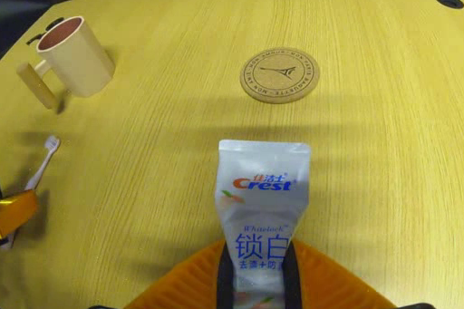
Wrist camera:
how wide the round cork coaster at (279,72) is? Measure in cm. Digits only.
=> 9.1
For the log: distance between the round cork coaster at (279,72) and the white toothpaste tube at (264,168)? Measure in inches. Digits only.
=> 8.8
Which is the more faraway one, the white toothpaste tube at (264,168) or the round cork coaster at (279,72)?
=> round cork coaster
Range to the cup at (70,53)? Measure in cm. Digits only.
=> 31.0
